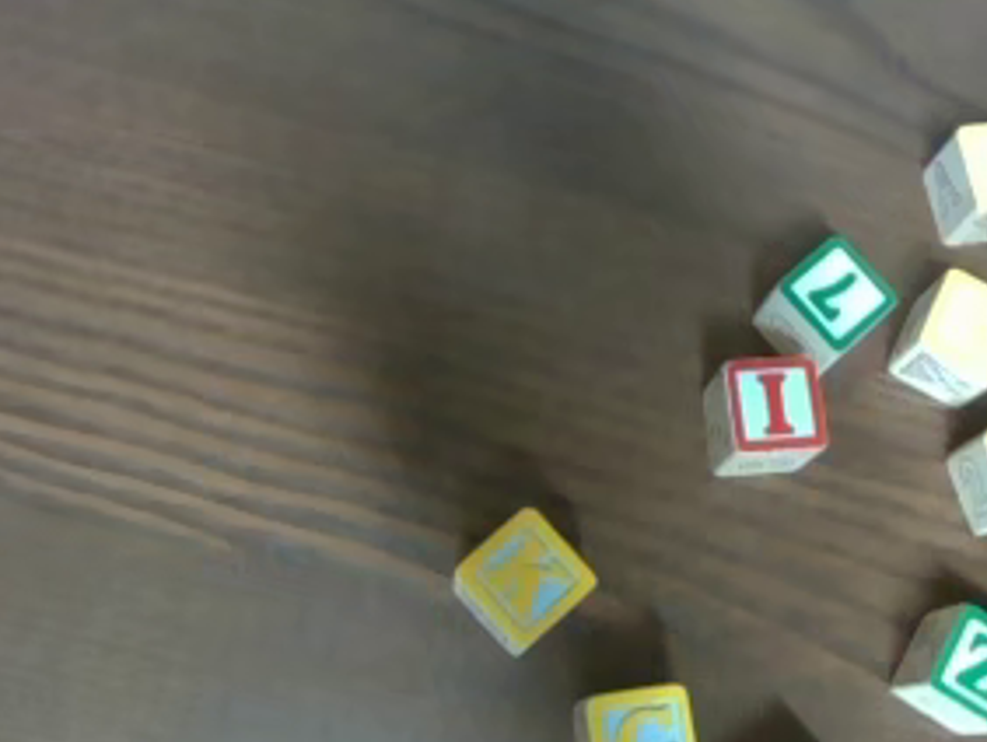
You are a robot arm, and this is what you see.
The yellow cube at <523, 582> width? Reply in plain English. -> About 3.2 centimeters, judging by the image.
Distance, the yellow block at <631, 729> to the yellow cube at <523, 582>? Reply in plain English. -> Just about 5.2 centimeters.
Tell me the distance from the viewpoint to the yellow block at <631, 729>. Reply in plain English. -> It's 32.3 centimeters away.
